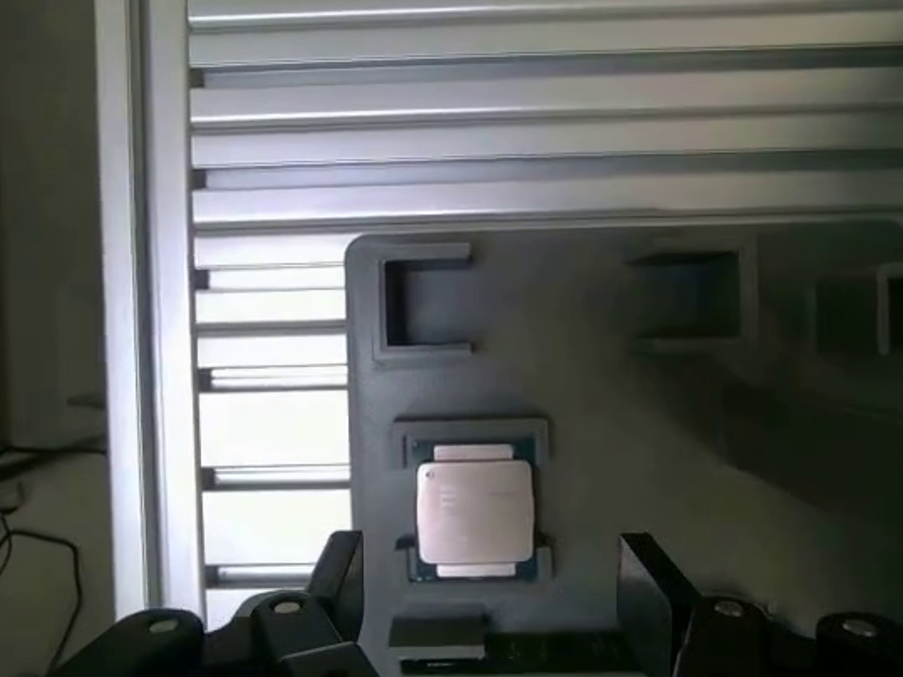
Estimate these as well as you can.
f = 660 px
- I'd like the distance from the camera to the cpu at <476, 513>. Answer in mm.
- Its depth is about 235 mm.
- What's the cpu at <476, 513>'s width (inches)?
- Just about 1.7 in.
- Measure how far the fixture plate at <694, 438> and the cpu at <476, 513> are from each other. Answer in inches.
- Best guess: 3.5 in.
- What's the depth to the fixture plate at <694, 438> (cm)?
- I'd estimate 24.9 cm.
